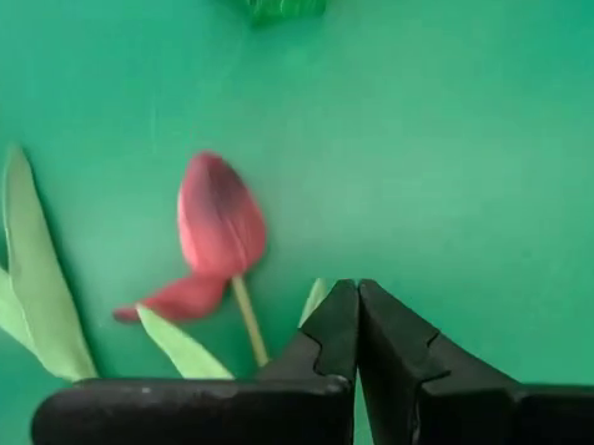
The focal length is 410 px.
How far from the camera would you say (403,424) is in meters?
0.06

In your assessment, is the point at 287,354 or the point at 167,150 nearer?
the point at 287,354

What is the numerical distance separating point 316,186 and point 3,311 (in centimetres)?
12.6

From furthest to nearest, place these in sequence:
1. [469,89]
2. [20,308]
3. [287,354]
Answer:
[469,89], [20,308], [287,354]

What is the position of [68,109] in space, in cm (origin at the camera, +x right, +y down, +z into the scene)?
(-9.4, -4.6, 16.7)

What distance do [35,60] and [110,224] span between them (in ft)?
0.25

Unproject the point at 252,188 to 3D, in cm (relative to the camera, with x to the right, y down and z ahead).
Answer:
(-1.8, -1.4, 16.6)

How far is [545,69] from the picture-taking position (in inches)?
6.95

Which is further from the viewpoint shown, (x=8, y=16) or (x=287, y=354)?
(x=8, y=16)

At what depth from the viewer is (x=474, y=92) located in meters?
0.17

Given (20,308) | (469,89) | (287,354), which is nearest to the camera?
(287,354)

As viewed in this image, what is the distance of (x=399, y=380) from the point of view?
2.42 inches

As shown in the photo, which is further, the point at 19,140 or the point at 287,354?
the point at 19,140

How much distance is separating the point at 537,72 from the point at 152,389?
7.95 inches

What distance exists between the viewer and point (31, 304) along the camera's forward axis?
0.15 meters

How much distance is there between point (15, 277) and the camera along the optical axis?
14.8 centimetres

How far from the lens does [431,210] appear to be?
0.548 ft

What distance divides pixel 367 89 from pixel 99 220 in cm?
12.3

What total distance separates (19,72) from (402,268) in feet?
0.58

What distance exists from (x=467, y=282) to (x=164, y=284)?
4.81 inches

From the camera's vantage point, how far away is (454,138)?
0.17 meters

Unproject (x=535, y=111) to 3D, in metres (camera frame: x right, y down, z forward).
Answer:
(0.105, -0.049, 0.174)

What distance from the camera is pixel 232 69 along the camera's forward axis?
17.2 centimetres
